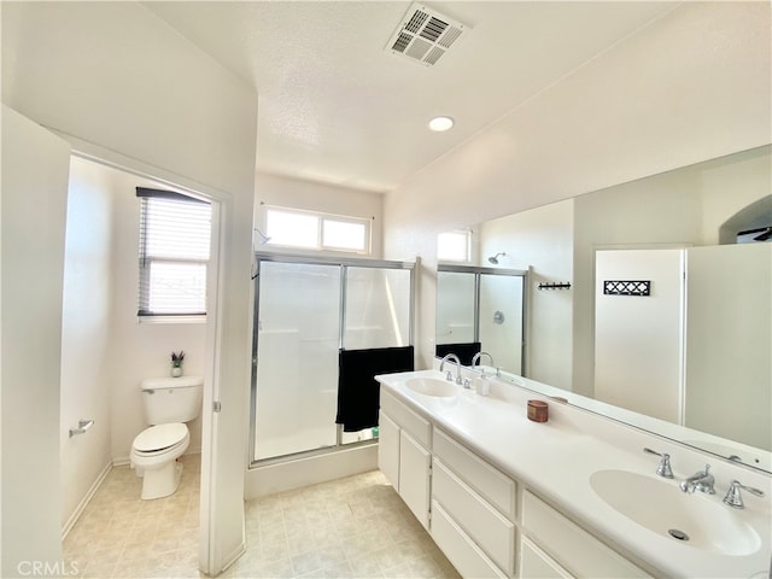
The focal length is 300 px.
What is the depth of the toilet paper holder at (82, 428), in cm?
190.5
